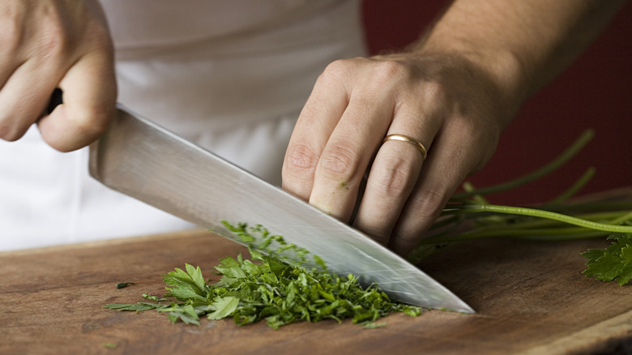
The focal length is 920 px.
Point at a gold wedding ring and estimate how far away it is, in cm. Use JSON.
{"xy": [409, 141], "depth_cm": 41.4}
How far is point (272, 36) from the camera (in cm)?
62.2
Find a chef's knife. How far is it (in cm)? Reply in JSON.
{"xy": [248, 203], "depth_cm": 43.7}
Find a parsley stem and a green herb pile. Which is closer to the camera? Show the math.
Parsley stem: at (535, 173), depth ≈ 55.9 cm
Green herb pile: at (269, 292), depth ≈ 40.5 cm
Depths: 40.5 < 55.9
Answer: green herb pile
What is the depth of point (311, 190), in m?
0.422
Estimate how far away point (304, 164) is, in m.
0.417
